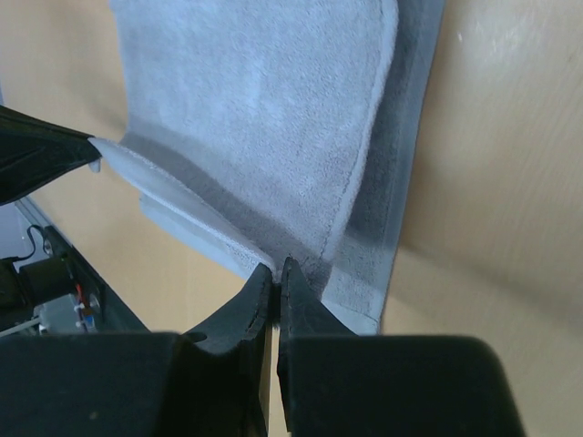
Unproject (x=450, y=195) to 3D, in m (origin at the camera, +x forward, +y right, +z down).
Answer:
(0.147, 0.064, -0.011)

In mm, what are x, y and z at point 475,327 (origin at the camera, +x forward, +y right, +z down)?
(156, 80, 46)

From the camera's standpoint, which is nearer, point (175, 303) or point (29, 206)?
point (175, 303)

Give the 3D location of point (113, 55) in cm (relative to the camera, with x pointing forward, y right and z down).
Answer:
(27.7, -14.0, -12.8)

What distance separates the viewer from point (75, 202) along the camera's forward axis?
0.43 meters

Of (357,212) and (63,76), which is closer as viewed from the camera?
(357,212)

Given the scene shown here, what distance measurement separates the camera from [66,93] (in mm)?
350

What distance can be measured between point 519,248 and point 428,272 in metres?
0.04

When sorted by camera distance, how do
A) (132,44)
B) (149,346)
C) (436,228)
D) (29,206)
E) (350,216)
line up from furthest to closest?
(29,206) > (132,44) > (350,216) > (436,228) > (149,346)

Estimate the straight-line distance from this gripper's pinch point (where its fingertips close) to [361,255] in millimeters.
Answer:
52

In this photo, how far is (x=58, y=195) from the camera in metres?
0.46

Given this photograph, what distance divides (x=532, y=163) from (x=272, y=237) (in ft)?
0.42

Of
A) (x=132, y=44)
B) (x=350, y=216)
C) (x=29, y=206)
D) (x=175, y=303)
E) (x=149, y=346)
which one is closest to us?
(x=149, y=346)

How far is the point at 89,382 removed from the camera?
0.103ft

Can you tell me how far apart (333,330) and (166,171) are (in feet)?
0.64

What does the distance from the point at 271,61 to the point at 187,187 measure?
0.10 m

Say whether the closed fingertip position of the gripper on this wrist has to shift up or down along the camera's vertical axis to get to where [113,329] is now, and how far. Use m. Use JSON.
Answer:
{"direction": "down", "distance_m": 0.125}

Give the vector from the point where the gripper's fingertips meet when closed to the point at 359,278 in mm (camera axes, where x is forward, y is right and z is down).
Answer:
(38, 40, 10)

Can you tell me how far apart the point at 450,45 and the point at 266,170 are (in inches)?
4.28

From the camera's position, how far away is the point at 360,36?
149 mm

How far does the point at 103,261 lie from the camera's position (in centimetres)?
42.5

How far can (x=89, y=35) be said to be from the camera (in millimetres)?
289

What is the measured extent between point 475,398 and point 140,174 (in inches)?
9.93

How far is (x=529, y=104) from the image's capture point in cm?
12.1

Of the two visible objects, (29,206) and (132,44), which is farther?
(29,206)

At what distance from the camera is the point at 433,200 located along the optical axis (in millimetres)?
152

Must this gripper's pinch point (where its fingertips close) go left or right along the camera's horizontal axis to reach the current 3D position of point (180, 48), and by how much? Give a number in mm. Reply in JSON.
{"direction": "left", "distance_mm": 65}
